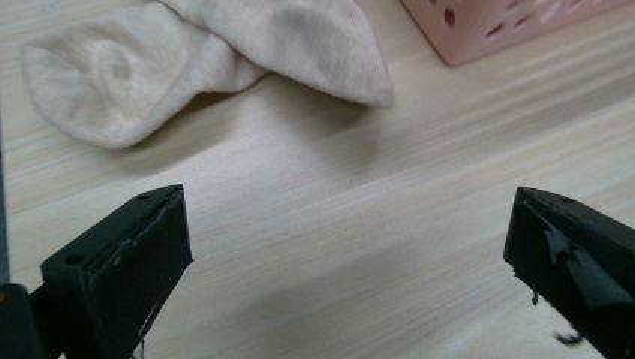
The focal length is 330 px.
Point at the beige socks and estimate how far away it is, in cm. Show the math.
Pixel: (225, 51)
Edge pixels: (29, 91), (375, 38)
Size in the image = √((375 − 29)² + (91 − 38)²) = 350 px
True size ≈ 17.5 cm
Depth = focal length × true size ÷ size in the image = 330 × 17.5 ÷ 350 = 16.5 cm
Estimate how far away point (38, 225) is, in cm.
13.7
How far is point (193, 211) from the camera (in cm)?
13.9
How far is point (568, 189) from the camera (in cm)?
14.3
